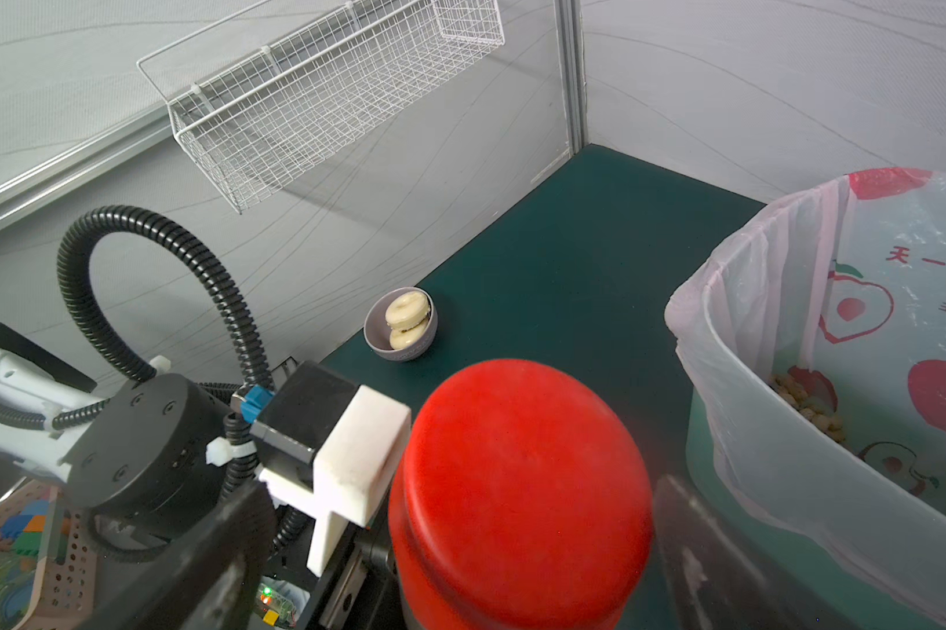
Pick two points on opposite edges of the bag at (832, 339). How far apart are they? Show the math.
True size ~ 22.9 cm
Endpoints: (832, 180), (832, 556)
Size in pixels = 556 - 180 = 376 px
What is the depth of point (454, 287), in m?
0.705
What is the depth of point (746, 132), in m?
0.594
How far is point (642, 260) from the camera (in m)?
0.627
